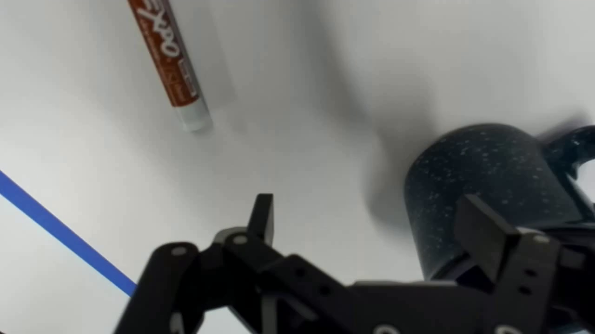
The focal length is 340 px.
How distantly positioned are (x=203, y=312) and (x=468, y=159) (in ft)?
0.532

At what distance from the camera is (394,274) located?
1.044 feet

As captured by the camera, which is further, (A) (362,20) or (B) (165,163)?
(B) (165,163)

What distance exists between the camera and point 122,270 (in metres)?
0.344

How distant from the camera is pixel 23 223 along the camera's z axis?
0.307 m

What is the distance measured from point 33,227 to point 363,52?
32.3 cm

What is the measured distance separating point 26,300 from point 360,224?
402mm

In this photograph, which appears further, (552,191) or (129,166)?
(129,166)

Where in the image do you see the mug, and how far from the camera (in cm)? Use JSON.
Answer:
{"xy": [487, 171], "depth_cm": 18.4}

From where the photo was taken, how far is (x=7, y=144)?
25.0cm

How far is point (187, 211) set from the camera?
28.2cm

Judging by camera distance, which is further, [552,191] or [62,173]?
[62,173]

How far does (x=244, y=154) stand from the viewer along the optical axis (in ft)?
0.789

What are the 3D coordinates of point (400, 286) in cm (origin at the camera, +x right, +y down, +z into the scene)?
(2.8, 3.3, 9.6)

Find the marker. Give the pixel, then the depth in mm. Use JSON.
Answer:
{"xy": [169, 61], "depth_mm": 194}

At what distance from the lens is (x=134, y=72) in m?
0.206

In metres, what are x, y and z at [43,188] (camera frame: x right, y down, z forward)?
(-0.207, 0.016, 0.276)

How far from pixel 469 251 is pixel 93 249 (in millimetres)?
326

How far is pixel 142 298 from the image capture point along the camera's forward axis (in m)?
0.087
